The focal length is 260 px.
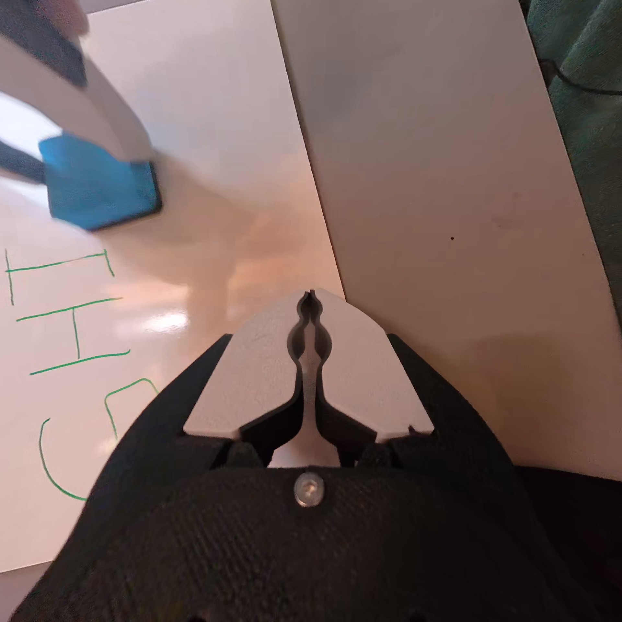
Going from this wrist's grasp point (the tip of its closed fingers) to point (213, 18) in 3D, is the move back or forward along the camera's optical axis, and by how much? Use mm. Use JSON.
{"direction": "forward", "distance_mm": 27}

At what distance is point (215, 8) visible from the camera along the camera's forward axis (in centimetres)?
17.2

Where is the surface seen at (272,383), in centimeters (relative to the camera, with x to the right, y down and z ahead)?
(-1.1, 2.1, 7.6)

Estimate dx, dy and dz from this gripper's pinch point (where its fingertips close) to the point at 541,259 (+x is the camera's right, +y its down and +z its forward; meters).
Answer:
(0.130, -0.020, 0.003)

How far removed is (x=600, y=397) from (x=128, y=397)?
0.837 ft

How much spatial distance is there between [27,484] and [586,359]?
31.0 cm

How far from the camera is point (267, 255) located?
0.153 meters

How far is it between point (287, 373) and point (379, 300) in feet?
0.282

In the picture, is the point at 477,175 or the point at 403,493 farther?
the point at 477,175

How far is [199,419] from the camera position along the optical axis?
67 mm

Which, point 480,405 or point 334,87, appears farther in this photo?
point 334,87

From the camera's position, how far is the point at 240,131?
162 mm

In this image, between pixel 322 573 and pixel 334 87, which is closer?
pixel 322 573

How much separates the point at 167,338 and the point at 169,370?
0.71 inches

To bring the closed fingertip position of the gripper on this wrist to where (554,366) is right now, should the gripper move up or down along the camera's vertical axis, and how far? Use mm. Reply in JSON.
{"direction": "down", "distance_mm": 39}

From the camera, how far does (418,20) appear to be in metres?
0.167

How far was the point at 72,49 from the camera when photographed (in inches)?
3.50

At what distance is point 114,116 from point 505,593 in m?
0.182

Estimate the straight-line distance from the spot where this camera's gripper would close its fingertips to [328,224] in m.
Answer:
0.045

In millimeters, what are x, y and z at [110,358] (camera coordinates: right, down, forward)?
(-114, 27, 148)

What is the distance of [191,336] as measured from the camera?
148 millimetres

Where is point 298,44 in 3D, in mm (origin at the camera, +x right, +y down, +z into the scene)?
(-8, -171, 168)

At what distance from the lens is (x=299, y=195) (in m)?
0.156

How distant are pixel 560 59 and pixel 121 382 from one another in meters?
0.314

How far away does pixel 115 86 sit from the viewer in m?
0.168
